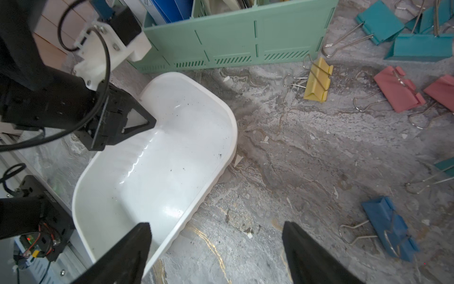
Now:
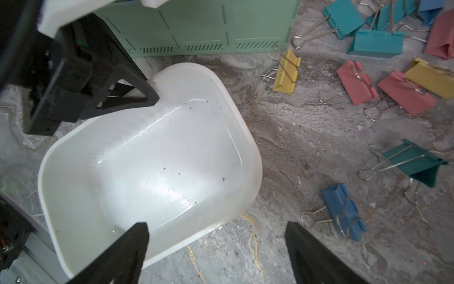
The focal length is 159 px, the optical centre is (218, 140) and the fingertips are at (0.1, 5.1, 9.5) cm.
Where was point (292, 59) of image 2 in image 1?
[324, 67]
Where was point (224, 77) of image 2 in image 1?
[252, 87]
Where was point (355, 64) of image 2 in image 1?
[396, 70]
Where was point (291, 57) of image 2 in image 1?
[322, 65]
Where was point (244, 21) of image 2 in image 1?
[275, 33]
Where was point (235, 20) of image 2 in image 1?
[266, 34]
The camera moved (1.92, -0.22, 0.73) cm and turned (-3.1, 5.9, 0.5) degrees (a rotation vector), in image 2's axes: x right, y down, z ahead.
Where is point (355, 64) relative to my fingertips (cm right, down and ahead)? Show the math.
Match in image 1: (396, 70)
Lens distortion: small, but non-square pixels can throw off triangulation
Depth by eye ~ 20.5 cm
Right of the camera ~ 17.9 cm
Down from the camera ~ -9.1 cm
Offset = (right, down, depth) - fingertips = (17.9, -9.1, 20.5) - (0.1, 5.1, 9.5) = (17.8, -14.2, 11.0) cm
Would closing now pinch that exact spot? no
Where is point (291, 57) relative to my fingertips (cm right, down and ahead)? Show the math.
Match in image 1: (322, 65)
Lens distortion: small
Corrected for the turn = (322, 65) rotated by (3.1, -5.9, -0.5) degrees = (302, 58)
Disparity in x = 302 - 291 = 11 px
Pixels from centre = 302 - 218 = 84 px
Depth = (focal length * move right - pixels from centre * move ahead) / disparity = (159 * 1.92 - 84 * 0.73) / 11 = (305.28 - 61.32) / 11 = 243.96 / 11 = 22.2 cm
Right of the camera ~ 10.3 cm
Down from the camera ~ -10.8 cm
Offset = (right, down, depth) - fingertips = (10.3, -10.8, 22.2) - (0.1, 5.1, 9.5) = (10.2, -15.9, 12.7) cm
Would closing now pinch that exact spot? no
